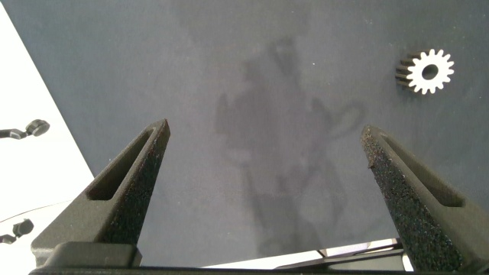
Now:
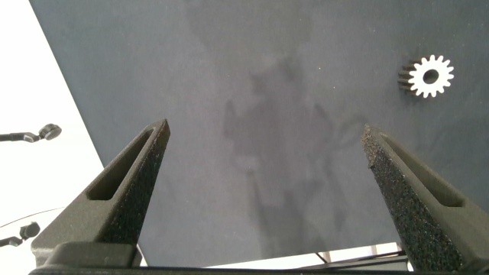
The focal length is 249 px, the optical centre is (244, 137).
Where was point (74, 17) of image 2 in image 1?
[48, 10]
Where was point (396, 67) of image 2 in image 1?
[393, 62]
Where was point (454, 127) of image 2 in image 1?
[452, 123]
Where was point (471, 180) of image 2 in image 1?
[468, 176]
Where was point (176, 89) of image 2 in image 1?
[162, 88]
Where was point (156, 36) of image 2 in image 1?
[138, 31]
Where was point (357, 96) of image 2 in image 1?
[353, 93]
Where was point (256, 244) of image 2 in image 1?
[251, 244]
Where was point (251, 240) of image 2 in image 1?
[246, 240]
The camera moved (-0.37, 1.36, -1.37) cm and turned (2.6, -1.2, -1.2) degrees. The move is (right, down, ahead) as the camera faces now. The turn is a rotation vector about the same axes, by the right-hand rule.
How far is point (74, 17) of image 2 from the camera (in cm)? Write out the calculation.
Match in image 1: (48, 10)
Lens distortion: small
With the camera's turn undone = (48, 10) rotated by (-2.6, 1.2, 1.2) degrees = (63, 22)
Shift in x = 63 − 74 = -11 px
Pixels from centre = 63 − 244 = -181 px
Depth = (focal length × move right − pixels from centre × move ahead) / shift = (249 × (-0.37) − (-181) × (-1.37)) / (-11) = (-92.13 − 247.97) / (-11) = -340.1 / (-11) = 30.9 cm
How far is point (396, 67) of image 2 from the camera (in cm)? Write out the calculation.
Match in image 1: (393, 62)
Lens distortion: small
With the camera's turn undone = (393, 62) rotated by (-2.6, 1.2, 1.2) degrees = (400, 76)
Shift in y = 76 − 67 = 9 px, too small to triangulate
Estimated depth ≈ 28.0 cm
